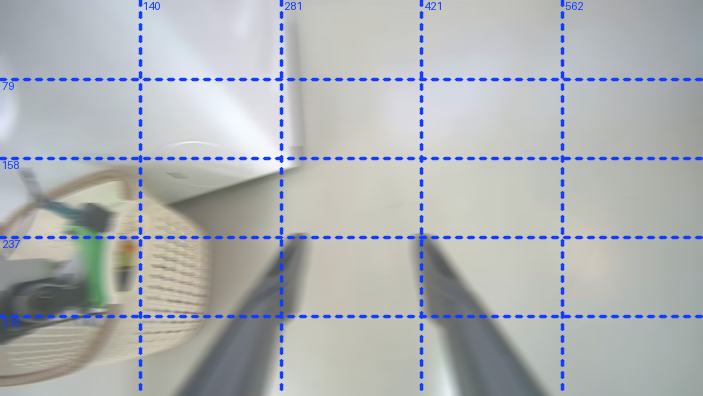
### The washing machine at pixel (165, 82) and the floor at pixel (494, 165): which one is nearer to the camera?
The washing machine

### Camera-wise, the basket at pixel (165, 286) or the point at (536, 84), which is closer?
The basket at pixel (165, 286)

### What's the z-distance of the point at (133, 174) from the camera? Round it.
14 inches

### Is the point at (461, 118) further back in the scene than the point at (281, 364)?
Yes

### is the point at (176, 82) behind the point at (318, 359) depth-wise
No

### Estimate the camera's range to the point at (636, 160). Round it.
11 inches

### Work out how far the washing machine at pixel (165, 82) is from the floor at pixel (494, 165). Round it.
14 inches

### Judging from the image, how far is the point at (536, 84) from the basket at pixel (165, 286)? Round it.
21 inches

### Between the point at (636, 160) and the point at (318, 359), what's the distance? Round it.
16 inches

